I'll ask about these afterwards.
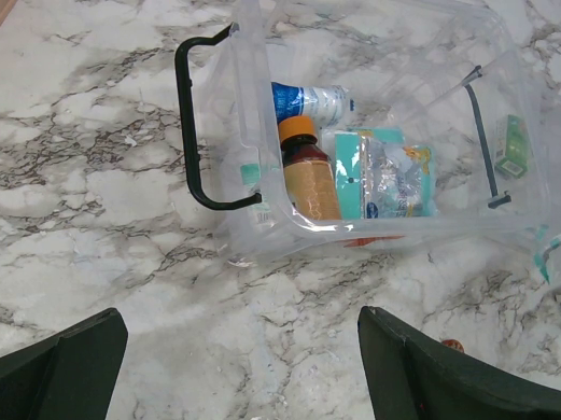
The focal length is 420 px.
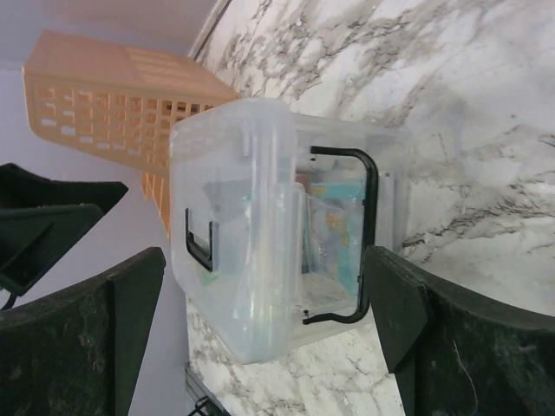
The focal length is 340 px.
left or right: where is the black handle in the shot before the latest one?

Left.

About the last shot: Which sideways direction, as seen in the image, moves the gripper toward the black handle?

Right.

